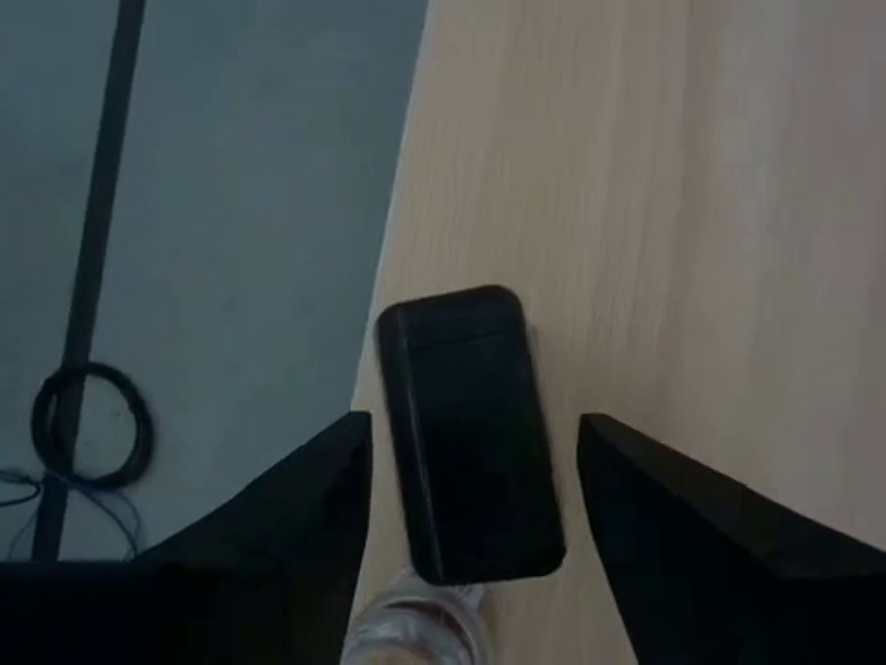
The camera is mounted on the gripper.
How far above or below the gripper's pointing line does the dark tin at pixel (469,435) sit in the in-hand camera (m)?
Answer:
Up by 0.001 metres
